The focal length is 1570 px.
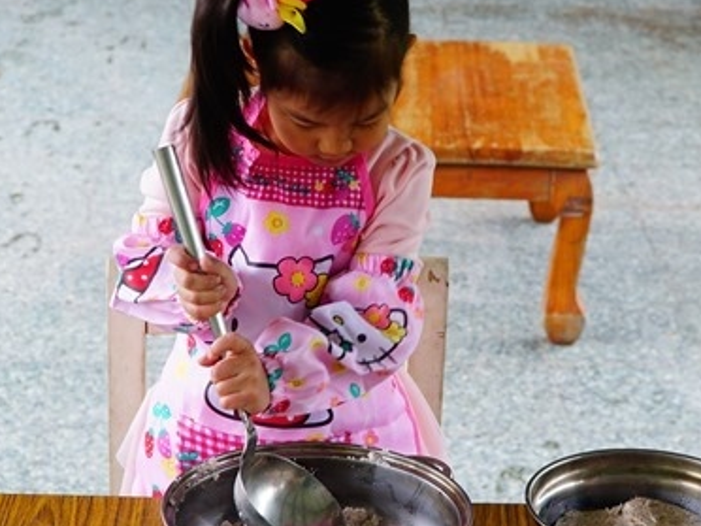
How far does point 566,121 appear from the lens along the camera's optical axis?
11.5 ft

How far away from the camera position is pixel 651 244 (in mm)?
4134

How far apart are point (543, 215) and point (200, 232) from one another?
255 cm

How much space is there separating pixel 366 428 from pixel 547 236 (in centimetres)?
228

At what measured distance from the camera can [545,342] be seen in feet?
11.9

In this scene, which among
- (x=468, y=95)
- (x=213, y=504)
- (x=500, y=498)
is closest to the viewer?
(x=213, y=504)

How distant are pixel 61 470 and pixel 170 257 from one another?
4.93 feet

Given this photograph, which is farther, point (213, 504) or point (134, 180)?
point (134, 180)

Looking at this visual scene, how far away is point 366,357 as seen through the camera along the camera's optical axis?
1.84 meters

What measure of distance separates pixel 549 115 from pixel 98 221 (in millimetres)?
1300

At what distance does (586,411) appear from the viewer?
11.0 feet

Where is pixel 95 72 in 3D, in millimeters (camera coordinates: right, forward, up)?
(-854, 5283, 636)

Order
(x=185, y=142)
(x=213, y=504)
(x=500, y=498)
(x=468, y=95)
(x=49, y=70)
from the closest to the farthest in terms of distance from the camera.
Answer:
(x=213, y=504), (x=185, y=142), (x=500, y=498), (x=468, y=95), (x=49, y=70)

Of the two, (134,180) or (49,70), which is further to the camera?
(49,70)

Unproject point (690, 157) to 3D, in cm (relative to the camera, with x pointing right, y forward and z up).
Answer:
(102, 472, 32)

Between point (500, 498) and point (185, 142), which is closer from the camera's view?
point (185, 142)

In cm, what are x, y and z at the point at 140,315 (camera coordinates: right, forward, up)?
(-25, 189, -6)

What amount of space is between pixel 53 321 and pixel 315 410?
187 cm

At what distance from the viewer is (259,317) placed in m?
1.90

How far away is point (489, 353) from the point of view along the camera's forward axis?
357 cm

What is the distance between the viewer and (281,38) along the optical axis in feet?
5.52

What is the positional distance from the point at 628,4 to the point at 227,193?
4666mm

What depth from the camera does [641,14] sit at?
20.2 ft
